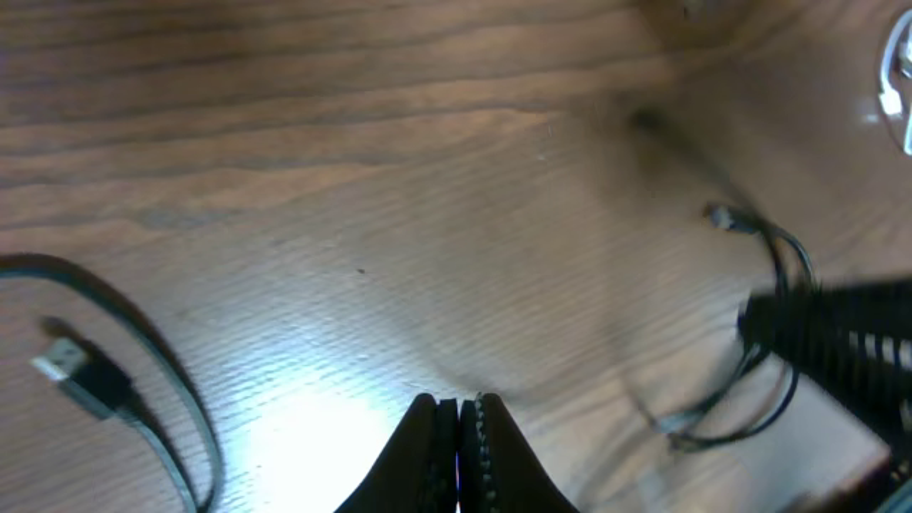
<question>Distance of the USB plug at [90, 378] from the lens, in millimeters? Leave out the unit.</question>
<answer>171</answer>
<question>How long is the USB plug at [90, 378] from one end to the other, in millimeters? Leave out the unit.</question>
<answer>34</answer>
